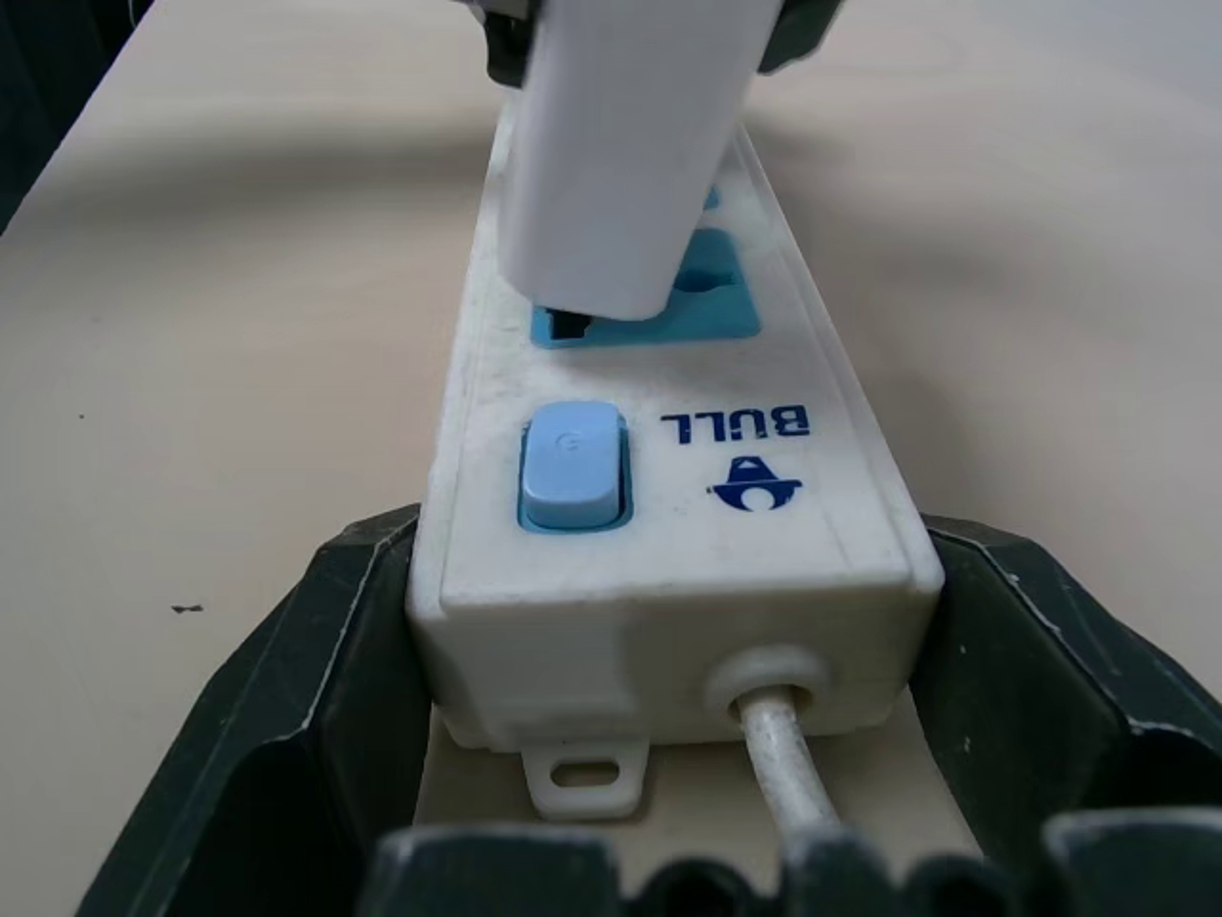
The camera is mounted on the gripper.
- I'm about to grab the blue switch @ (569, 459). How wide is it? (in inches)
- Around 0.4in.
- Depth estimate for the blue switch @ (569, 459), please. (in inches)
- Around 3.2in.
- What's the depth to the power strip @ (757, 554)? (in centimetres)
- Around 7.5cm.
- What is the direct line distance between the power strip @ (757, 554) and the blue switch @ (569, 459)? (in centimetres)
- Around 2.2cm.
